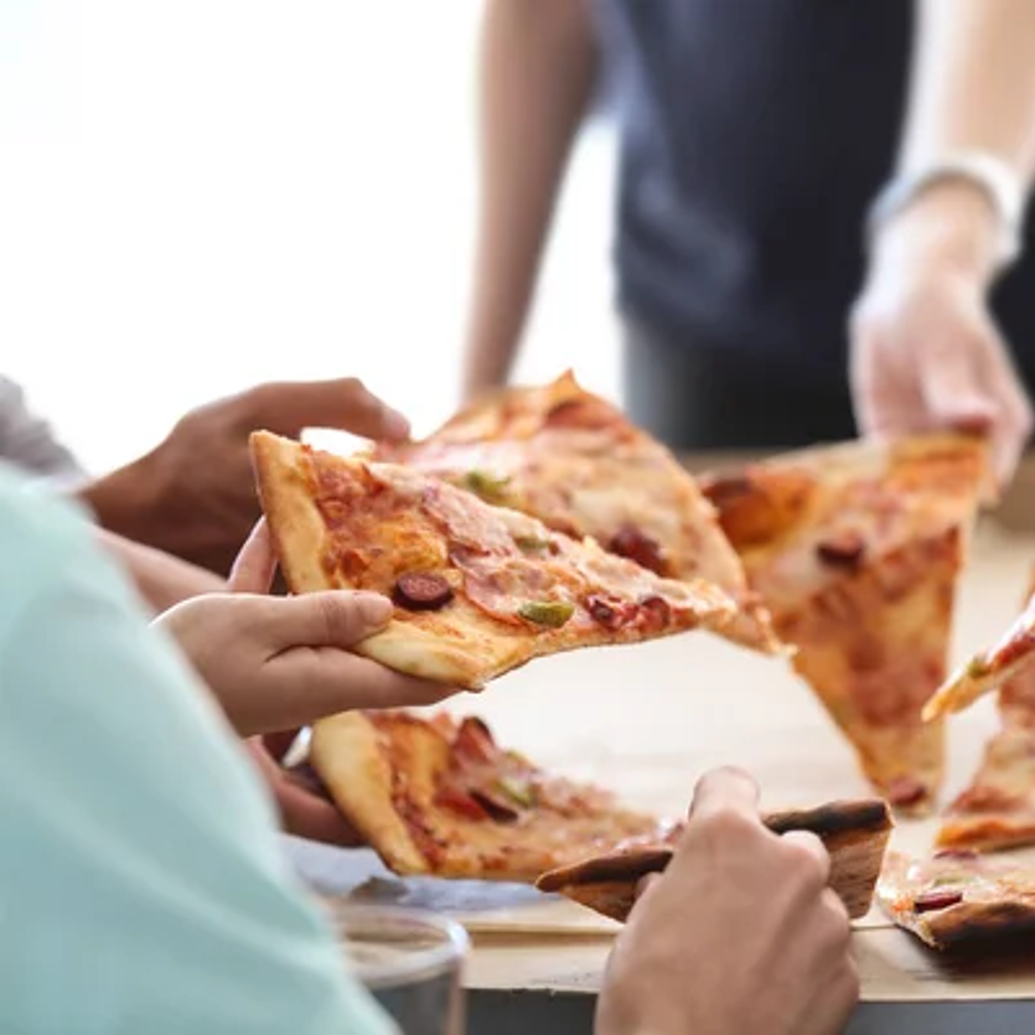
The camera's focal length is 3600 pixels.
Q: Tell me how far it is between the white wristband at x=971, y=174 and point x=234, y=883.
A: 0.89 meters.
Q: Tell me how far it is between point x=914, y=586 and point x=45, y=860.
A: 0.65 meters.
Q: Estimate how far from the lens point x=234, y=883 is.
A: 0.80 meters.
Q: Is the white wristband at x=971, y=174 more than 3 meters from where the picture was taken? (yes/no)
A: No.
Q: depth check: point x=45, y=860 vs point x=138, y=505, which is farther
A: Point x=138, y=505.
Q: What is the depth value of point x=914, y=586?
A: 1.40 meters.
